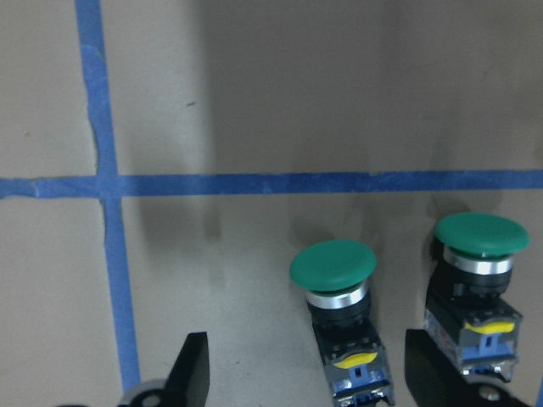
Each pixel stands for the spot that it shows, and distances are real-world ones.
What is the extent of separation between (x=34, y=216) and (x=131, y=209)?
4.4 centimetres

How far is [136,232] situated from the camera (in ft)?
0.61

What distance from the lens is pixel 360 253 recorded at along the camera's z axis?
0.18m

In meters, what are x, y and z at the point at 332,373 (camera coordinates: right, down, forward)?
(0.026, 0.075, 0.176)

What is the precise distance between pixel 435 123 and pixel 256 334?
138 mm

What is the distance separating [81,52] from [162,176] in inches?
2.37

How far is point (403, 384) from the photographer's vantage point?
22.7cm

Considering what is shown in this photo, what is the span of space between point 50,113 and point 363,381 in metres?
0.18

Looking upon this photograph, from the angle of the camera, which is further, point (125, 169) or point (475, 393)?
point (125, 169)

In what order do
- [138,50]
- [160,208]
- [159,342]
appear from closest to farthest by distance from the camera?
[138,50] < [160,208] < [159,342]

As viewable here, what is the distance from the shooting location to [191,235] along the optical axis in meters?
0.19

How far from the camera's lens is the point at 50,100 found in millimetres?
166

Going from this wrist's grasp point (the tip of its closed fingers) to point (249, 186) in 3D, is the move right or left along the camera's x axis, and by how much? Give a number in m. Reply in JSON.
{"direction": "left", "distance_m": 0.024}

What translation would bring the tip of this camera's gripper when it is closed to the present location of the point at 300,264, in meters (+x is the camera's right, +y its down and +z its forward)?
(0.000, -0.030, 0.017)

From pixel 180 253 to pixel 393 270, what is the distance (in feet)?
0.36

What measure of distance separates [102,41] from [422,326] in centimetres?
21.0

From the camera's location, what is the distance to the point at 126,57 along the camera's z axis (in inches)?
6.43

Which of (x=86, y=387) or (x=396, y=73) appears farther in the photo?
(x=86, y=387)

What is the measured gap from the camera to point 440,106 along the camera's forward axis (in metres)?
0.18

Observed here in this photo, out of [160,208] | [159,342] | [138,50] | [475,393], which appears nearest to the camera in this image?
[475,393]

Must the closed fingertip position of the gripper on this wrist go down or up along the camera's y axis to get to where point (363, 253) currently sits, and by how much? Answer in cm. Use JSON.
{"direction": "up", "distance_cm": 3.6}

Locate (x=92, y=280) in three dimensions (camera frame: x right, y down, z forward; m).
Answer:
(-0.088, 0.036, 0.191)

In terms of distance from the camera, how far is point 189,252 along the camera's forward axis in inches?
7.52

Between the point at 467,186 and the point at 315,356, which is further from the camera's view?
the point at 315,356

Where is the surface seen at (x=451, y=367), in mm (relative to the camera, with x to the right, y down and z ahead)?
(54, 50, 120)

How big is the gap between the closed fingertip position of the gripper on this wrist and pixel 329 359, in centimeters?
2.1

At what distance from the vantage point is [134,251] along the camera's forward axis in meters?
0.19
